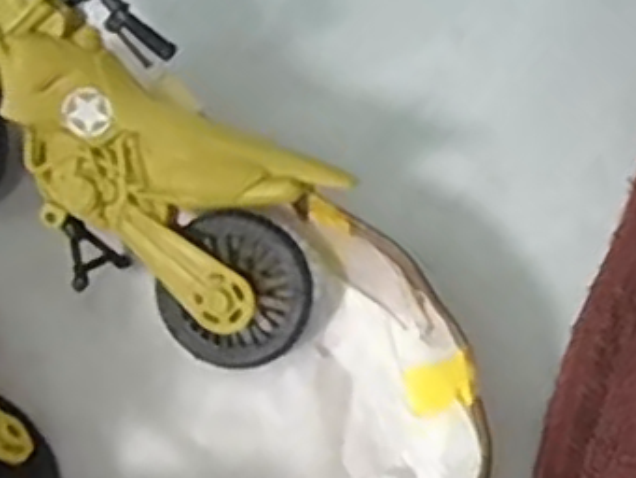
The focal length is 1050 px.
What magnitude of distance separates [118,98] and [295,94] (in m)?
0.06

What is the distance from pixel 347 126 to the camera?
0.946 feet

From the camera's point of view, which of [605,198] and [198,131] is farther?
[605,198]

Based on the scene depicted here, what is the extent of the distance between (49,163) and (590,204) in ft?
0.45

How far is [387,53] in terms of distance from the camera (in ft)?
0.96

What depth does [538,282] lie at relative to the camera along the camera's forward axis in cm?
26.8

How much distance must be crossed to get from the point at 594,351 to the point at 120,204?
121mm

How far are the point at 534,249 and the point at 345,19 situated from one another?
0.277 feet

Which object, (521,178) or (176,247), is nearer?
(176,247)

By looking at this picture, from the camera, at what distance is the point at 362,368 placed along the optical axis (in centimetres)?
26.2

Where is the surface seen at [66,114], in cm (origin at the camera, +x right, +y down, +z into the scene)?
(-5.8, -2.8, 24.8)

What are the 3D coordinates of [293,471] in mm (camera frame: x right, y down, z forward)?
(-6, 57, 257)

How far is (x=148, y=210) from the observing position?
254 millimetres

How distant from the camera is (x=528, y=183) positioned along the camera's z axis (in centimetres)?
27.8

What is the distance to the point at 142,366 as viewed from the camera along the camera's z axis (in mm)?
272

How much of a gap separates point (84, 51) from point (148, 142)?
0.083 feet

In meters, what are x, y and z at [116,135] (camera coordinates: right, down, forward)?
(-0.047, -0.024, 0.250)

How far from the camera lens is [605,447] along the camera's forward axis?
0.24 meters

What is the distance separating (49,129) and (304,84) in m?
0.07

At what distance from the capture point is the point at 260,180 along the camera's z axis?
0.24m
